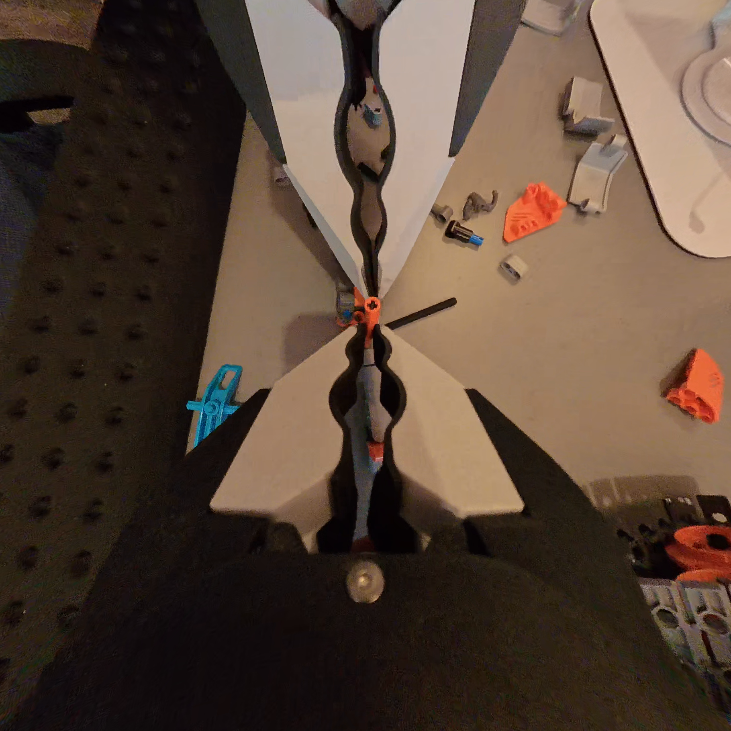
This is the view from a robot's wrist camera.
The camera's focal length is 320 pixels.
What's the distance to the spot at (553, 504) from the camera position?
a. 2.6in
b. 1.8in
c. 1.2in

a. 2.6in

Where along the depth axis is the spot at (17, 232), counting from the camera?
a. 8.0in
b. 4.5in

a. 8.0in

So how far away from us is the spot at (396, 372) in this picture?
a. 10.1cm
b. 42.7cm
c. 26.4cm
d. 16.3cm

a. 10.1cm

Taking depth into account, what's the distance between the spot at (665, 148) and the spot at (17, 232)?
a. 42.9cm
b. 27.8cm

a. 42.9cm

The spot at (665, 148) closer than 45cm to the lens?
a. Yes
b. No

a. Yes

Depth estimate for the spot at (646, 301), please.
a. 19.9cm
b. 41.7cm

a. 19.9cm

